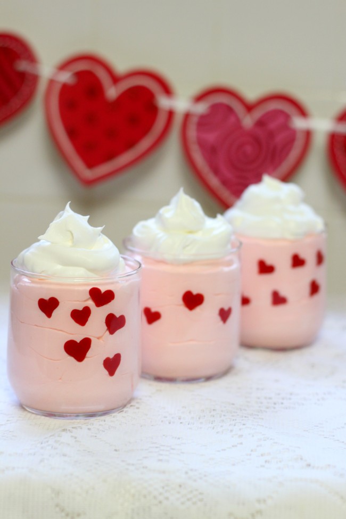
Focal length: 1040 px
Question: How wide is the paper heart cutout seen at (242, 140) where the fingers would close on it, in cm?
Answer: 11.1

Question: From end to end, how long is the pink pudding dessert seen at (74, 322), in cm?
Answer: 12.3

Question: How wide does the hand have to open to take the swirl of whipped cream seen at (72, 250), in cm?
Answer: 5.7

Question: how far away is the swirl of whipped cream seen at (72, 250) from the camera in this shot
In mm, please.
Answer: 602

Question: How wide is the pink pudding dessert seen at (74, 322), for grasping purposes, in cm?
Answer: 7.5

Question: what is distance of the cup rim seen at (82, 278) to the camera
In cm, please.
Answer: 59.5

